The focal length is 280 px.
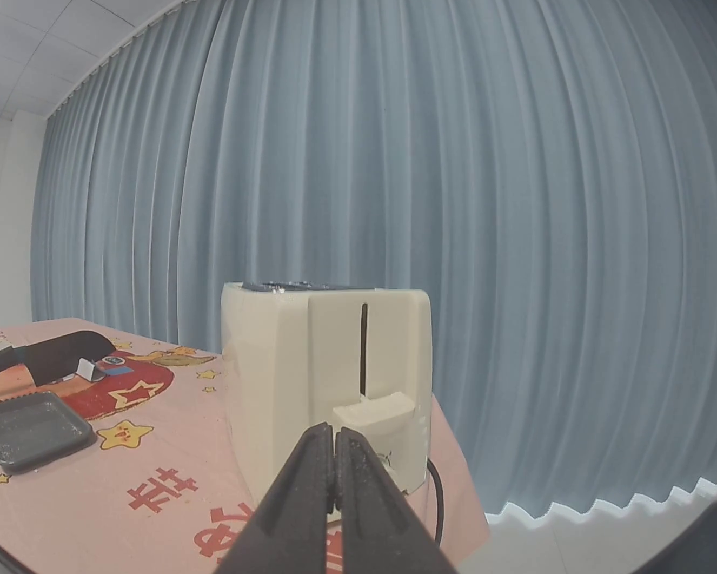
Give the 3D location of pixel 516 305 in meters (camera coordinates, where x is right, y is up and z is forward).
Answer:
(0.505, -0.059, 0.836)

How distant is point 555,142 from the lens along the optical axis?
30.29 inches

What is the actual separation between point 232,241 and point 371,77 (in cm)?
86.7

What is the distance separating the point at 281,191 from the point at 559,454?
142.3 centimetres

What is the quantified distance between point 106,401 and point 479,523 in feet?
1.773

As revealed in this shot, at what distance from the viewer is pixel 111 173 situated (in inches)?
53.61

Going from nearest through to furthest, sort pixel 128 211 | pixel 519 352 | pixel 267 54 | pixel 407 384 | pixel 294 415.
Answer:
pixel 294 415, pixel 407 384, pixel 519 352, pixel 267 54, pixel 128 211

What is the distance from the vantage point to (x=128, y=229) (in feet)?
4.322

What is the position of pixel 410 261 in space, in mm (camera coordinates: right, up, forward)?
(166, 82, 893)

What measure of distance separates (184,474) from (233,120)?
4.395 feet

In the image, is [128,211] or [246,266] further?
[128,211]

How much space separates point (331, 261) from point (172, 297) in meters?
0.825

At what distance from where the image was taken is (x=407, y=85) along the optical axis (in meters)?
0.857

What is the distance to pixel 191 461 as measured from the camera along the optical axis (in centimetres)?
20.3

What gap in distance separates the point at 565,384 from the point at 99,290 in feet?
8.324

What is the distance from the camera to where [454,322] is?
35.17 inches

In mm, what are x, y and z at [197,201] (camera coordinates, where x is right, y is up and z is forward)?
(-730, 392, 1126)

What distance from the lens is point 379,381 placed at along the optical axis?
17.5 centimetres

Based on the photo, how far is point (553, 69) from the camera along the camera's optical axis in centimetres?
73.2

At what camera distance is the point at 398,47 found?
0.872 m

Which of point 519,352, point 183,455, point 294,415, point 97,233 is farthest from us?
point 97,233

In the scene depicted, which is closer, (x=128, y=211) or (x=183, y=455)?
(x=183, y=455)

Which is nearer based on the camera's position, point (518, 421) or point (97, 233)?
point (518, 421)
